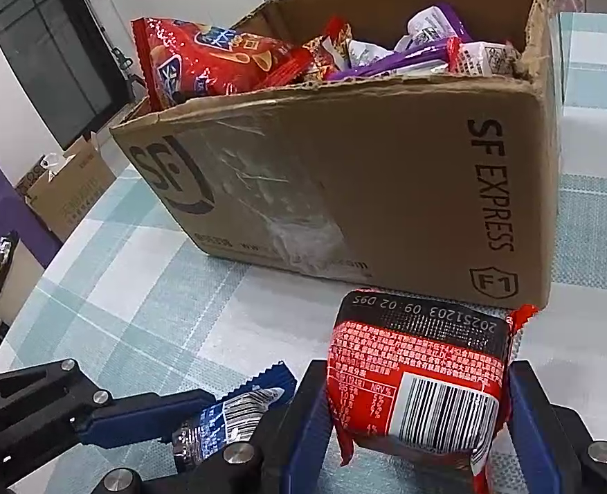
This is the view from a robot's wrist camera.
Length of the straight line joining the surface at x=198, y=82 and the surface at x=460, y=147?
My estimate is 12.0 centimetres.
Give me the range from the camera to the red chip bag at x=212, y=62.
I'd estimate 17.8 centimetres.
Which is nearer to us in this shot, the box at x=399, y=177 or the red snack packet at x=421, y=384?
The red snack packet is in front.
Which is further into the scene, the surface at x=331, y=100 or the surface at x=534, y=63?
The farther one is the surface at x=331, y=100.
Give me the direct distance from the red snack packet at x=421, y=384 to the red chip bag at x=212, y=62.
Estimated: 15.8 centimetres.
